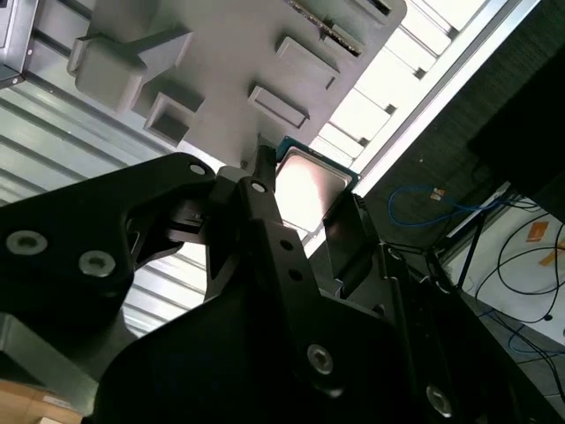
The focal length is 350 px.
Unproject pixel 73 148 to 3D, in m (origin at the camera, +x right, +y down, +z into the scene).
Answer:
(-0.216, -0.063, 0.359)

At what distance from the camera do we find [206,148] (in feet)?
1.152

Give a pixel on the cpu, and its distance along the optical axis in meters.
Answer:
(309, 189), 0.149 meters

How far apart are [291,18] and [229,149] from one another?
132 mm

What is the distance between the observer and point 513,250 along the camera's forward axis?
131.2 cm

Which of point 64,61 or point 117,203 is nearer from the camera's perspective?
point 117,203

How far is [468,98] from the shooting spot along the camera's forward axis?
1.164m

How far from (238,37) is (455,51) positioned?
0.191 m

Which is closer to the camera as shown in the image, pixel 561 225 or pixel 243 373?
pixel 243 373

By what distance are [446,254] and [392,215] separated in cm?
25.6

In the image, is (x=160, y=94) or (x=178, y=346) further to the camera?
(x=160, y=94)

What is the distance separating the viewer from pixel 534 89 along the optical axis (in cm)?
111.8

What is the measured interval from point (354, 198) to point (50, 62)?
319mm

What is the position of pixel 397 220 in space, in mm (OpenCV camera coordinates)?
(476, 43, 1434)

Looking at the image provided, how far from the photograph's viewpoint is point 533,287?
1417 mm

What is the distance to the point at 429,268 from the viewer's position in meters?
1.312

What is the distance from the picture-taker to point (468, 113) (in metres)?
1.192

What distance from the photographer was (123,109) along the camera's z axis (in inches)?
7.53
